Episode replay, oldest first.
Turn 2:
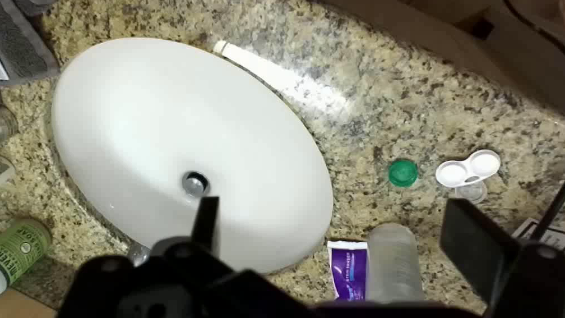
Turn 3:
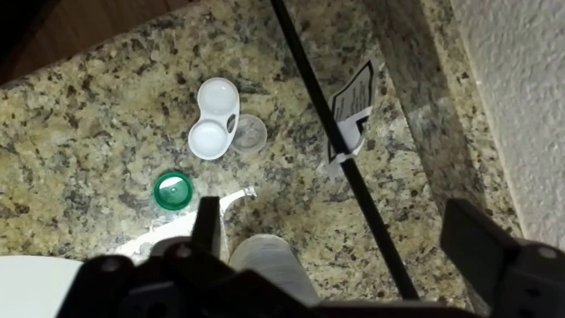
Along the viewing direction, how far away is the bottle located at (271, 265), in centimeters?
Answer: 27.2
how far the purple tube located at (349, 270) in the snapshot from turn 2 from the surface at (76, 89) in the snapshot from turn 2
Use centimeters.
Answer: 43.5
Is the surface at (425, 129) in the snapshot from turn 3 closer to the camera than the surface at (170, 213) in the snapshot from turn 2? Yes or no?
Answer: yes
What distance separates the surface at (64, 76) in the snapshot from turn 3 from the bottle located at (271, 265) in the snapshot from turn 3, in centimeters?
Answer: 20.3
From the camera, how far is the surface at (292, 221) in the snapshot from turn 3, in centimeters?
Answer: 33.9
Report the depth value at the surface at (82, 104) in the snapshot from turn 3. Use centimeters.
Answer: 29.9
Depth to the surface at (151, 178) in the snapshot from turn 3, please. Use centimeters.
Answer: 31.5
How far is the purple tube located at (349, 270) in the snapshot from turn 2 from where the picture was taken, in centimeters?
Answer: 53.7
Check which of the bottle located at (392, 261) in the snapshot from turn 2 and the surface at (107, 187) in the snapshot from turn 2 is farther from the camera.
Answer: surface at (107, 187) in the snapshot from turn 2
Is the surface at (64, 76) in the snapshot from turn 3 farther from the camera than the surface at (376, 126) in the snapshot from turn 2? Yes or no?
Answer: no
